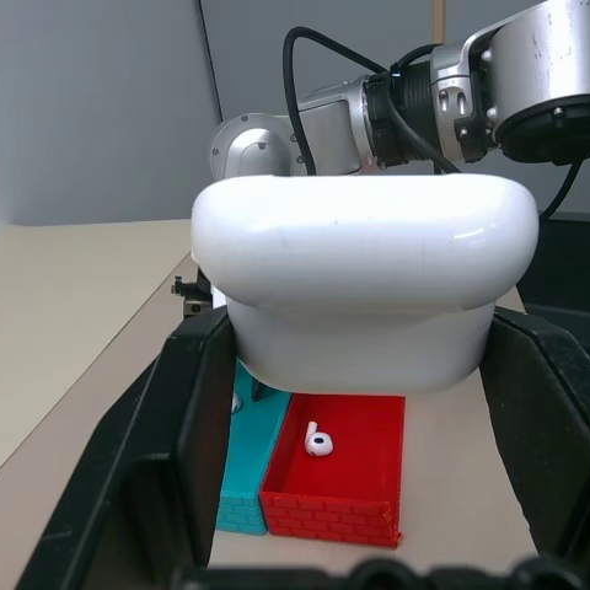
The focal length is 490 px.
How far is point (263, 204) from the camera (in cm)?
7.5
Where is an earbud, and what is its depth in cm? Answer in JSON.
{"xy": [317, 441], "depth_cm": 29.4}
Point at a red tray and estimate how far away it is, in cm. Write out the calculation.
Pixel: (350, 484)
Edges: (268, 467), (399, 471)
Span in pixels = √((399 - 268)² + (471 - 467)²) = 131 px
Actual span ≈ 7.5 cm
Depth = focal length × actual span / span in pixels = 490 × 7.5 / 131 = 28.1 cm
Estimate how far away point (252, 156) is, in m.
0.296
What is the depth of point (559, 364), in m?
0.072
